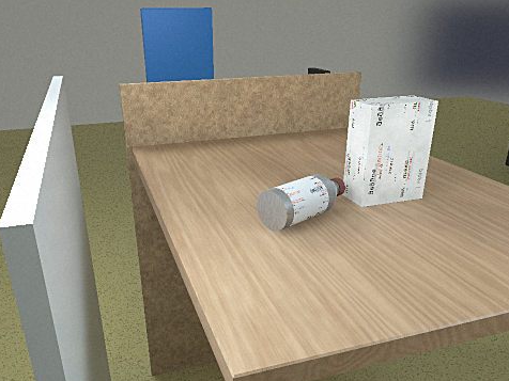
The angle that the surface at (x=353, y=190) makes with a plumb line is 0 degrees.
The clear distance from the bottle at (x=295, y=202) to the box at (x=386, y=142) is 0.9 inches.
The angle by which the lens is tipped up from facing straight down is 70 degrees.
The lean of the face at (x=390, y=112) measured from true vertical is 0 degrees.
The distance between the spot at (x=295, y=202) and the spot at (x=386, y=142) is 7.5 inches.
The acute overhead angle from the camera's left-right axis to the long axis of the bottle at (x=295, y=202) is 43 degrees.
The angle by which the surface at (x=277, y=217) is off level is 90 degrees.
